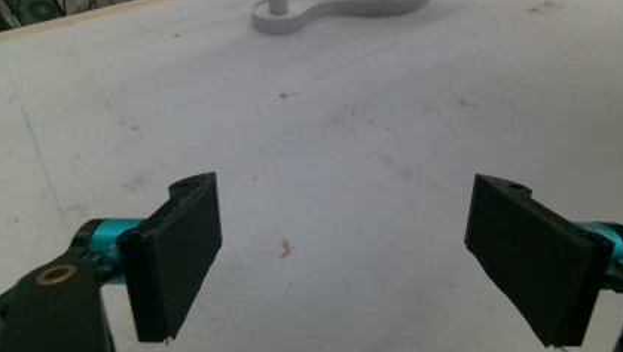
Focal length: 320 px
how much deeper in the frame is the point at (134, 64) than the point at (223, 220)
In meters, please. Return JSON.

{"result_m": 0.119}

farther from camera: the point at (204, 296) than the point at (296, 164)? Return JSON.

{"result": false}

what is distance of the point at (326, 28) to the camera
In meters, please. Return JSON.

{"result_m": 0.368}

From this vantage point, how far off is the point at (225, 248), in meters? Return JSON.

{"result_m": 0.175}

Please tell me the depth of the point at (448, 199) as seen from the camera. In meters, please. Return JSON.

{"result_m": 0.202}

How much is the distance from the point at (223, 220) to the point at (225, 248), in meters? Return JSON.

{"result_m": 0.019}

